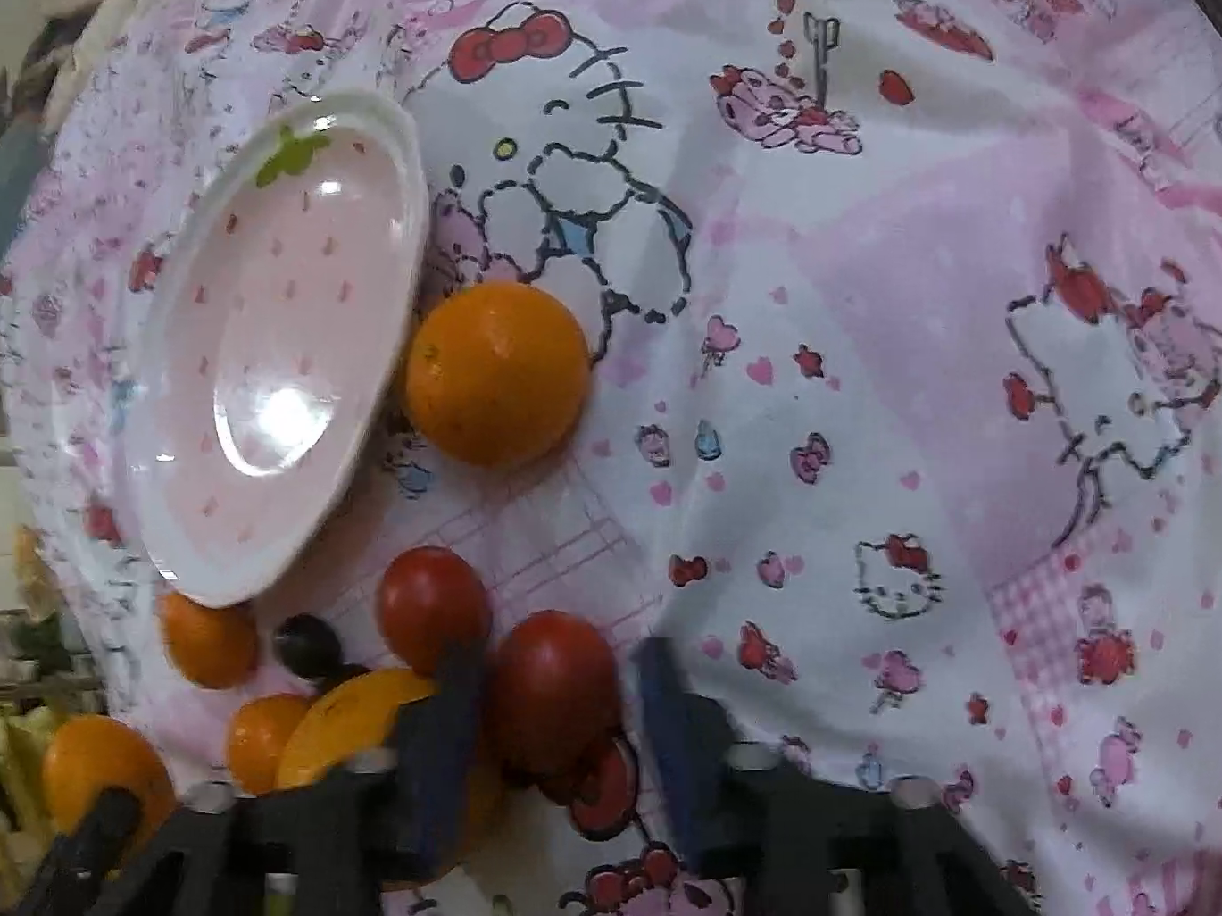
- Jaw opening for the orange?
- 4.1 cm
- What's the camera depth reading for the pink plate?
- 19.9 cm
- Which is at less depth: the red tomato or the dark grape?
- the red tomato
